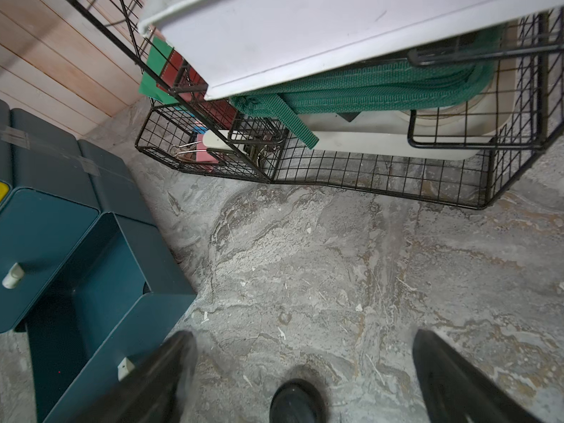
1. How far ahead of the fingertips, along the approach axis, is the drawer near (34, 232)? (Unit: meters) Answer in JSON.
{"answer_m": 0.156}
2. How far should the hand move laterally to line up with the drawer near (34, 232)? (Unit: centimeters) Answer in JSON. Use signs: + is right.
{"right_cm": -30.0}
